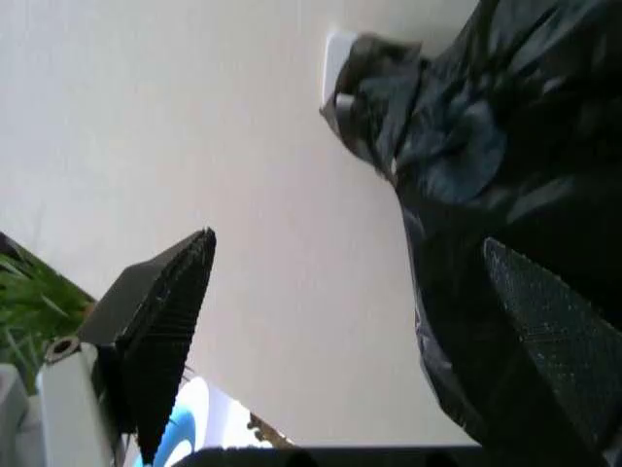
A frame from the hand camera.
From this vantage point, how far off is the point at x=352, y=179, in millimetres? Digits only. 288
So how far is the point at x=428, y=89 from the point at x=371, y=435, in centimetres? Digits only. 41.2
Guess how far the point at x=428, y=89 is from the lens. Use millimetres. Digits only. 195
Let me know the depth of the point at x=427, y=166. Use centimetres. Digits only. 20.5
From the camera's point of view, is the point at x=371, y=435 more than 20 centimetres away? yes
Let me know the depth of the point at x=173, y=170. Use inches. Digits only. 15.7
